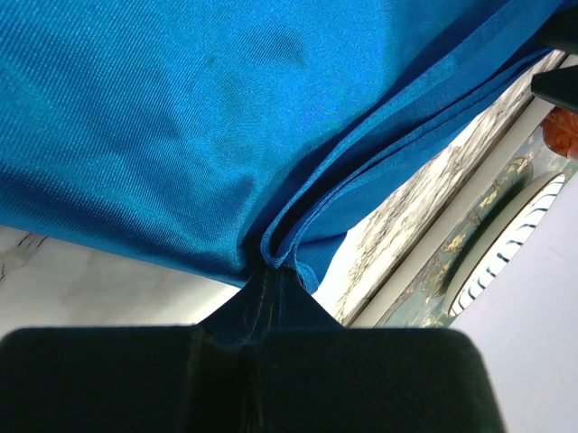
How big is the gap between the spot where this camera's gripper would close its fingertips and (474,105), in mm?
127

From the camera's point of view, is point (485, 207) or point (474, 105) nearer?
point (474, 105)

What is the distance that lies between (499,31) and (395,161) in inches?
2.87

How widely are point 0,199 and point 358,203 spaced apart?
132mm

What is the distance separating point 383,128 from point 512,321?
0.549 meters

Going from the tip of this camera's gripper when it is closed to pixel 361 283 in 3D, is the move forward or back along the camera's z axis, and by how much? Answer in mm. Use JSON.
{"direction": "forward", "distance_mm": 104}

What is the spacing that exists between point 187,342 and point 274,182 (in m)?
0.101

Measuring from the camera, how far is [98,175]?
0.294 feet

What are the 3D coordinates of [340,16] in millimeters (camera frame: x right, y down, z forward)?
(15, -63, 109)

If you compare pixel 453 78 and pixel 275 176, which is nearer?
pixel 275 176

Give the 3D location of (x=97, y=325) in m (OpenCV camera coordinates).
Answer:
(-0.066, 0.036, 0.119)

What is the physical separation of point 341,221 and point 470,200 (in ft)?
0.527

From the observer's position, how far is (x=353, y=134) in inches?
5.49

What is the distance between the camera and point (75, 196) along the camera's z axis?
0.088m

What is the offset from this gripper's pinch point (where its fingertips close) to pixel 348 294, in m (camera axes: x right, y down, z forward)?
(0.046, 0.034, 0.098)

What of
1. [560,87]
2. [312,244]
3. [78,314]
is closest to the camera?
[78,314]

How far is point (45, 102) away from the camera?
2.97 inches

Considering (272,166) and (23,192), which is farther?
(272,166)

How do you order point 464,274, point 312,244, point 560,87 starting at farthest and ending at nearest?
point 464,274 → point 560,87 → point 312,244

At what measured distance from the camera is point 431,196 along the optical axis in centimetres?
24.7

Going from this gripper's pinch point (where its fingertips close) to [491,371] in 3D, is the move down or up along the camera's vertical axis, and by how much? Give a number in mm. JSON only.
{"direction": "down", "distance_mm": 220}

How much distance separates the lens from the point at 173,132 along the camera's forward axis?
9.7 cm

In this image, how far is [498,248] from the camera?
453mm

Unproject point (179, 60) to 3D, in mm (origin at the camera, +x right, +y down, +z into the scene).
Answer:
(-28, -39, 88)

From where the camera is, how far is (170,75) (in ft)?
0.290

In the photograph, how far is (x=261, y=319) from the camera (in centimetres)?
8.3

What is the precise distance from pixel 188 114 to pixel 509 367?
2.061ft
